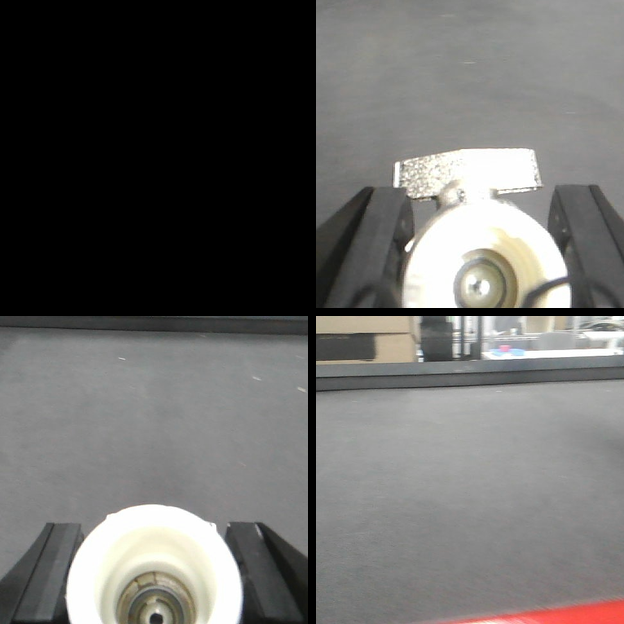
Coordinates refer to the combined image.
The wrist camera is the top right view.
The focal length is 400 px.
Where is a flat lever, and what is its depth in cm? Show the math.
Pixel: (468, 171)
Opposite edges: (394, 177), (537, 167)
Size in the image = √((537 - 394)² + (177 - 167)²) = 143 px
Physical size ≈ 5.5 cm
Depth = focal length × physical size / size in the image = 400 × 5.5 / 143 = 15.4 cm
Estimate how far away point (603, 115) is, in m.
0.575
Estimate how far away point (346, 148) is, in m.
0.524
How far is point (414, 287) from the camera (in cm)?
9.7
